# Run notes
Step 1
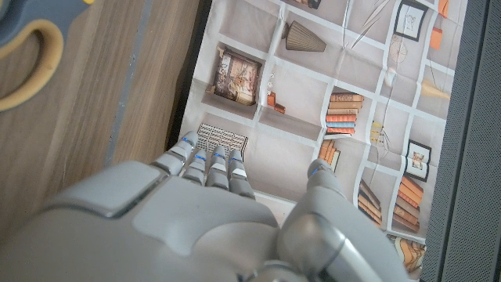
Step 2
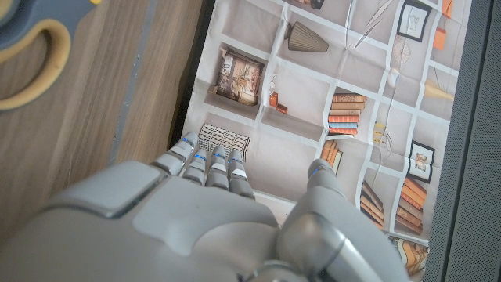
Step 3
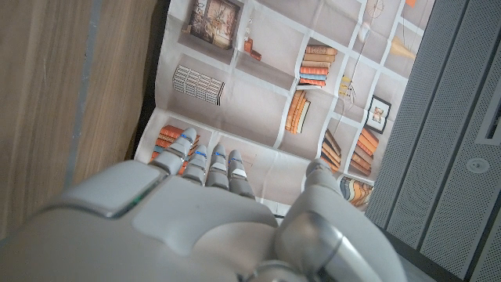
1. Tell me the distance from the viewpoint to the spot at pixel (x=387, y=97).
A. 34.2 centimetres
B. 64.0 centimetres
B
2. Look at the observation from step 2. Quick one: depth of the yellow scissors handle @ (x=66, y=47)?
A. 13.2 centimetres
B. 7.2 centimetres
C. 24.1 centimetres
A
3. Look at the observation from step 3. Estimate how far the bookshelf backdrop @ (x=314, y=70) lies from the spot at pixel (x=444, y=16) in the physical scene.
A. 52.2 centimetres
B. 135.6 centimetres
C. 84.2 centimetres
B
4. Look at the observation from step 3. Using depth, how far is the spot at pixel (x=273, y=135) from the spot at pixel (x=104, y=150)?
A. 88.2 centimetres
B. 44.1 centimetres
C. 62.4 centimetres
B
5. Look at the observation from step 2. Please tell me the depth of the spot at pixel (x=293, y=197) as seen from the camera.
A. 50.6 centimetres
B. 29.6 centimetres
A
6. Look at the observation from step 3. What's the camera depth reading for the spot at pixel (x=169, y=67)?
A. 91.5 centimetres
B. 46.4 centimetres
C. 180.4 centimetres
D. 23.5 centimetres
B
